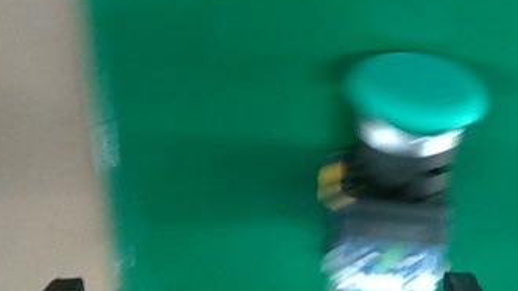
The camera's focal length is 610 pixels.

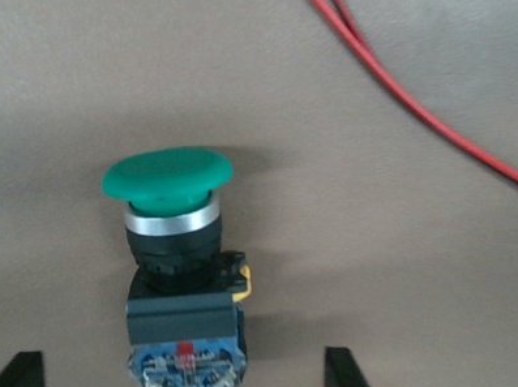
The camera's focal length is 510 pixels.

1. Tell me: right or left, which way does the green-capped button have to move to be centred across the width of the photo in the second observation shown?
right
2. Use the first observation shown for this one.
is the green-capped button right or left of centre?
right
